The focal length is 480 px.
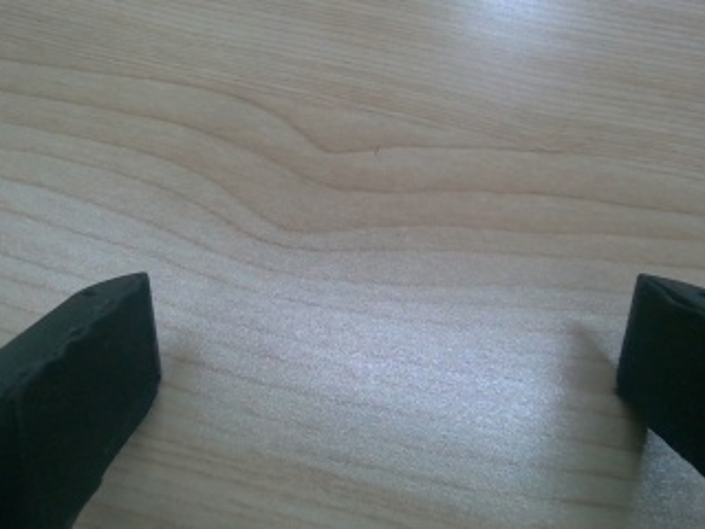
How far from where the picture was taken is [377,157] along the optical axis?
0.406ft

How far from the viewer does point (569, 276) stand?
11.0 cm

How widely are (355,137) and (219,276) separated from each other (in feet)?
0.167

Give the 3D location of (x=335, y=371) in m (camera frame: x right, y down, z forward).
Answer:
(-0.003, 0.022, 0.100)

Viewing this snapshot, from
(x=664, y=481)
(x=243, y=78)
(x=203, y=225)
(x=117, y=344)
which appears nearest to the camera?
(x=117, y=344)

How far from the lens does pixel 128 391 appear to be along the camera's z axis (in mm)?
75

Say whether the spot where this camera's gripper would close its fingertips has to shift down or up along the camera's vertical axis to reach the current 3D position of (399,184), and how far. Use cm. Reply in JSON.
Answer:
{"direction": "up", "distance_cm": 2.7}

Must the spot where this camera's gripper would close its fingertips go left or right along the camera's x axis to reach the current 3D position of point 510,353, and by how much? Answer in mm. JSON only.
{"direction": "right", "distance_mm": 26}

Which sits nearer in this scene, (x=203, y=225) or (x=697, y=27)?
(x=203, y=225)

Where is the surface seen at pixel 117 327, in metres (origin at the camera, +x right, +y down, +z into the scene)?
(-0.036, 0.010, 0.072)

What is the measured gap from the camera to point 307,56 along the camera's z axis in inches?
5.47

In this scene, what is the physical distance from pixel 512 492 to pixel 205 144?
0.352 feet

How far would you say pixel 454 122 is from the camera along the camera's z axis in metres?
0.129

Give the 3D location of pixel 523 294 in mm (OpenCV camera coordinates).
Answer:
(38, 7, 108)

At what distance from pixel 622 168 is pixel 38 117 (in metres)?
0.156

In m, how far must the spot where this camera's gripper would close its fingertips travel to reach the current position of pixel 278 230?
0.029

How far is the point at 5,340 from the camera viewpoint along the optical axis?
0.101 metres

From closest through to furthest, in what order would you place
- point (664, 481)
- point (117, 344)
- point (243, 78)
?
point (117, 344), point (664, 481), point (243, 78)

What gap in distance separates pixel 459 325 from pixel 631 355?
33 mm

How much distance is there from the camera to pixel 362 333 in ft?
0.340

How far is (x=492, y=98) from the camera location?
13.3cm

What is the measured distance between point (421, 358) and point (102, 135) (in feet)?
0.329

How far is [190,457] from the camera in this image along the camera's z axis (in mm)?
93

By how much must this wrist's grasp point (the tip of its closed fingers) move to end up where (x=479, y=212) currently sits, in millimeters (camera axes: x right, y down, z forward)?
(24, -19, 5)

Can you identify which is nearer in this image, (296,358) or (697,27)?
(296,358)

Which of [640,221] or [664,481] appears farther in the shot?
[640,221]

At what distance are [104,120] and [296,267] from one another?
0.070 metres
